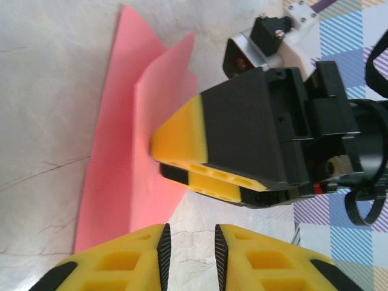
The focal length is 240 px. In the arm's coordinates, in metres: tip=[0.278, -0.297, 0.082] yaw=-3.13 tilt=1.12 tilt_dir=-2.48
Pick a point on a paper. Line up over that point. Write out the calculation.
Paper: pixel (112, 158)
Going straight down, the gripper lands at: (89, 220)
Error right in the image ≈ 0.013 m
Error up in the image ≈ 0.034 m
Image right, in the arm's axes = (cos(yaw), sin(yaw)) = (cos(-3.13), sin(-3.13)) = (-1.000, -0.012)
Image up, in the arm's axes = (-sin(yaw), cos(yaw)) = (0.012, -1.000)
Move = error right * image right + error up * image up = 0.013 * (-1.000, -0.012) + 0.034 * (0.012, -1.000) = (-0.013, -0.034) m
Target = tip + move = (0.278, -0.297) + (-0.013, -0.034) = (0.265, -0.331) m
Length of the move = sqrt((-0.013)^2 + (-0.034)^2) = 0.036 m
Already lined up (within 0.02 m)? 0.036 >= 0.02, so no
